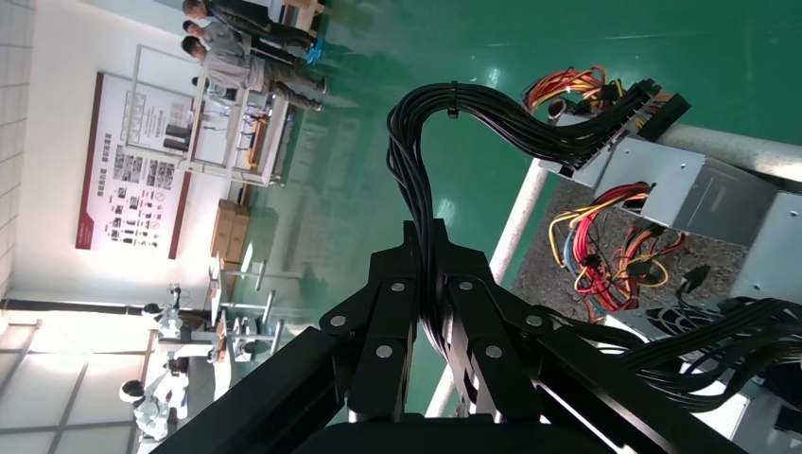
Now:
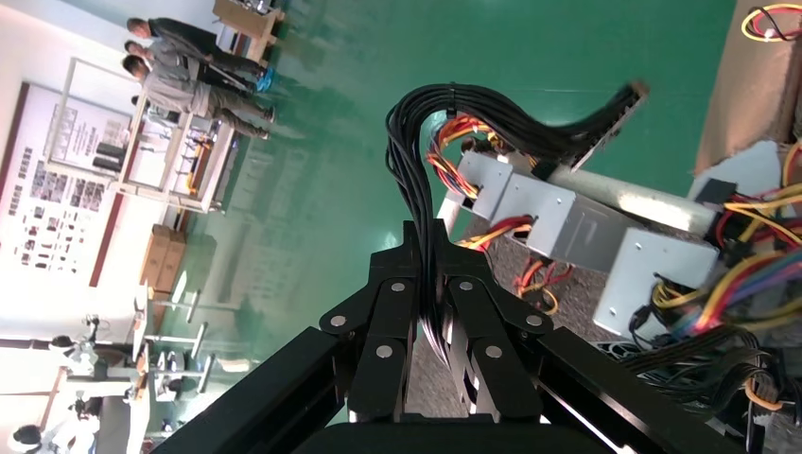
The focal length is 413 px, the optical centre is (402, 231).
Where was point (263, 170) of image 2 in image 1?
[318, 142]
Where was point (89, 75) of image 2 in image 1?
[153, 60]
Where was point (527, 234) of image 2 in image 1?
[641, 203]
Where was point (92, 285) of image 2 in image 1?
[171, 257]
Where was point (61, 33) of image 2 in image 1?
[126, 21]
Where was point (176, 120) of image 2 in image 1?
[233, 98]
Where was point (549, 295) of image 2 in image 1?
[658, 267]
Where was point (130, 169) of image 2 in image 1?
[195, 148]
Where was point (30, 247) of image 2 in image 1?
[118, 224]
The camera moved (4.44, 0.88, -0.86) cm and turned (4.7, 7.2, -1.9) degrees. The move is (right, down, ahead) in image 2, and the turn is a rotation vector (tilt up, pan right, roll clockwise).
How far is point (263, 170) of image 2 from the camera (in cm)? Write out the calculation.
Match in image 1: (318, 142)
Lens distortion: small
Without the rotation = (318, 142) rotated by (-4.7, -7.2, 1.9) degrees = (266, 171)
Shift in x = 266 - 263 = 3 px, too small to triangulate
Depth by eye ≈ 405.2 cm
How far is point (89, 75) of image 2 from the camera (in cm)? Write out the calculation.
Match in image 1: (153, 60)
Lens distortion: small
Without the rotation = (153, 60) rotated by (-4.7, -7.2, 1.9) degrees = (92, 76)
Shift in x = 92 - 89 = 3 px, too small to triangulate
Depth by eye ≈ 447.9 cm
